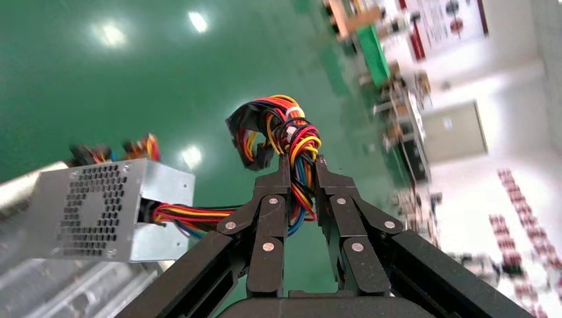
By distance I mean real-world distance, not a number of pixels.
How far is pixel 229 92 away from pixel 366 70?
156.76 inches

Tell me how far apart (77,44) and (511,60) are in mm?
7137

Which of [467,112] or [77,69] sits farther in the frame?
[467,112]

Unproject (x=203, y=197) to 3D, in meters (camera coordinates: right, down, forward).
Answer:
(-0.485, 0.217, 1.760)

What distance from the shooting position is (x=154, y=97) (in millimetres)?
1611

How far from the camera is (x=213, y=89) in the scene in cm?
204.6

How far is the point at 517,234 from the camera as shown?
17.325 feet

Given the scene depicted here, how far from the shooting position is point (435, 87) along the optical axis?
633.4 cm

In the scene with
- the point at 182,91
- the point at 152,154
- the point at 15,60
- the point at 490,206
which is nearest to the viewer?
the point at 152,154

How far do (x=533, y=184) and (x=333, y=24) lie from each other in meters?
5.300

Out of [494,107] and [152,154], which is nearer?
[152,154]

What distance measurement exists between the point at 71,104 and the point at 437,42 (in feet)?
20.714

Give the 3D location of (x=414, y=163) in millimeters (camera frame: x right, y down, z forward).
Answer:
(3100, 26, 6785)

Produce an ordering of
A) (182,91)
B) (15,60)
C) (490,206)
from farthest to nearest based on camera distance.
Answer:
(490,206) → (182,91) → (15,60)

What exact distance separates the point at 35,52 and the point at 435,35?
20.678 feet

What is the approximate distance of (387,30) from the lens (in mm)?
4922

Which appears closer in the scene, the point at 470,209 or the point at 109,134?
the point at 109,134

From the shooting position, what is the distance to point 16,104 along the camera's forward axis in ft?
3.578

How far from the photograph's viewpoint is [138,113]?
4.968 ft

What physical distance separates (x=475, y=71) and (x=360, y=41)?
2.830m

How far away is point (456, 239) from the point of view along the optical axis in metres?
5.646

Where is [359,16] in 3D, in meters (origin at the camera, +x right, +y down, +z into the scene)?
(1.229, -2.343, 4.609)

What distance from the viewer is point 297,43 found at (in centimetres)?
339.6
